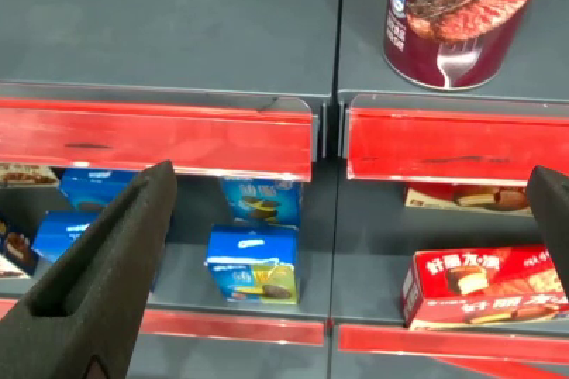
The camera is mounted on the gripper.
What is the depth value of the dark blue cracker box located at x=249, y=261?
47 centimetres.
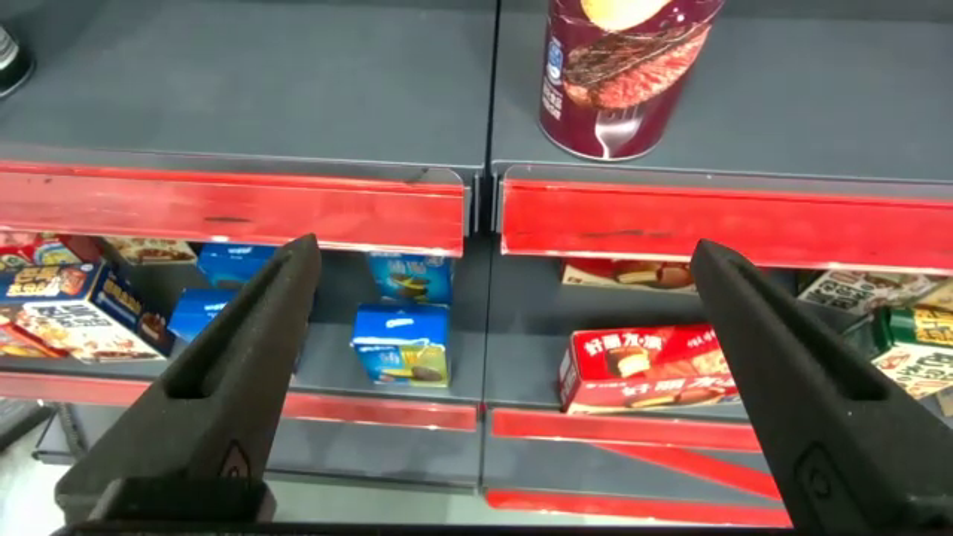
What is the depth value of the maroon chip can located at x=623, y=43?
18 centimetres.
